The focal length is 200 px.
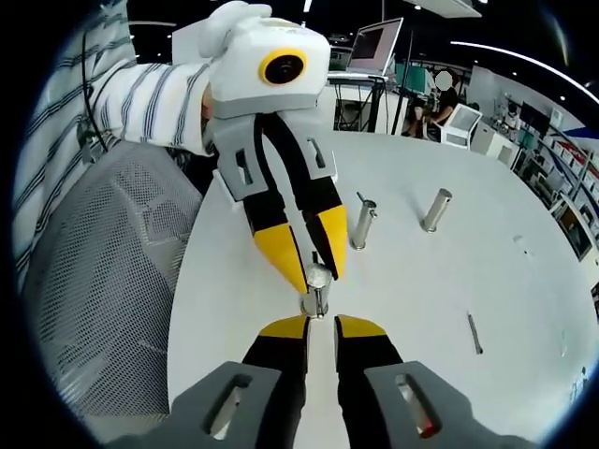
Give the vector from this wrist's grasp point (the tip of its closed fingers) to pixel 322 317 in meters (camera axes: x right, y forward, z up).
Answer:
(0.006, 0.044, -0.019)

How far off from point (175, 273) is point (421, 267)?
0.317m

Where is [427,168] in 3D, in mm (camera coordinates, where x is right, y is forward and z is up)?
(268, 389, 141)

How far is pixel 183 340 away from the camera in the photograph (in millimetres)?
140

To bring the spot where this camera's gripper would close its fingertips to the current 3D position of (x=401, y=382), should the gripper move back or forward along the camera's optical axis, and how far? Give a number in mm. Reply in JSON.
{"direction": "back", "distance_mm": 76}

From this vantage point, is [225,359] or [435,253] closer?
[225,359]

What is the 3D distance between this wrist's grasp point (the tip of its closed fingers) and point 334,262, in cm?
4.2

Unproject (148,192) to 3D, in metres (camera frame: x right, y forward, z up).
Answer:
(-0.225, 0.201, 0.052)

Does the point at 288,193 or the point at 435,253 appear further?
the point at 288,193

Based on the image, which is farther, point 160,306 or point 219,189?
point 219,189

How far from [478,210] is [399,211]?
0.688ft

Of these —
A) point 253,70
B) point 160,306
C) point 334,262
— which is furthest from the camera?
point 160,306

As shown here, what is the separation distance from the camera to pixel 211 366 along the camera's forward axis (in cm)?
12.8

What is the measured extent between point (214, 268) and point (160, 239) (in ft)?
0.335

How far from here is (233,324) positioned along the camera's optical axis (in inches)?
6.28

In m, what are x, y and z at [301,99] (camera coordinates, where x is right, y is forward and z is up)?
(-0.007, 0.116, 0.090)

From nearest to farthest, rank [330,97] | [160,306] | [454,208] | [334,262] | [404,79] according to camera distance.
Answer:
[334,262]
[160,306]
[454,208]
[404,79]
[330,97]

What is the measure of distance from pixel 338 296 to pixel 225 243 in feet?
0.478

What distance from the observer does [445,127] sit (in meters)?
1.396

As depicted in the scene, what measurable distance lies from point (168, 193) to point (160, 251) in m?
0.087

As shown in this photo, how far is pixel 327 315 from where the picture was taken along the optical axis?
0.170m

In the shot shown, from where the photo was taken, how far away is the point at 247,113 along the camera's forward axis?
0.112m

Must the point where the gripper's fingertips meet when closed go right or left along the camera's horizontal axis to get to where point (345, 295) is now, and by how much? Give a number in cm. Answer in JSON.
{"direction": "right", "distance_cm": 2.9}

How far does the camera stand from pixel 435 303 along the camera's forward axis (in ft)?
0.570

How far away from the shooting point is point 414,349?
5.61 inches

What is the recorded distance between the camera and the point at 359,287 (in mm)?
191

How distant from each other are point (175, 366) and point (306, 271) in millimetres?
161
